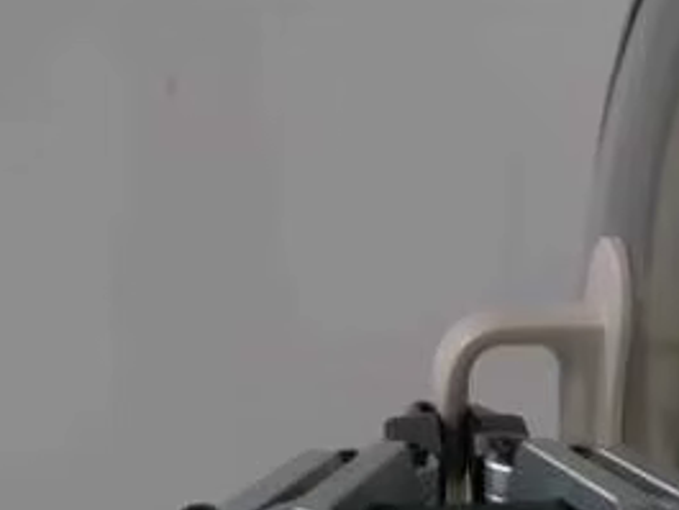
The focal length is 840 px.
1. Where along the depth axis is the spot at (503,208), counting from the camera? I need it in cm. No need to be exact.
approx. 52 centimetres
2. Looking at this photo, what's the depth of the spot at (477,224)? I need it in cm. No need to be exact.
approx. 53 centimetres
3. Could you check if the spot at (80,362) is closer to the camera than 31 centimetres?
no
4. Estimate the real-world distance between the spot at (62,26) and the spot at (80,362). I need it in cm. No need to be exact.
approx. 21 centimetres
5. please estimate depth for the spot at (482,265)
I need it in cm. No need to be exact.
approx. 53 centimetres
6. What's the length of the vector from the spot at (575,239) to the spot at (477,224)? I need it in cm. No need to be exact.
approx. 6 centimetres
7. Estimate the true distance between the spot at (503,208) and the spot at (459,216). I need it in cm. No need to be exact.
approx. 3 centimetres
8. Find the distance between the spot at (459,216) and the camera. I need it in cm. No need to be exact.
approx. 53 centimetres
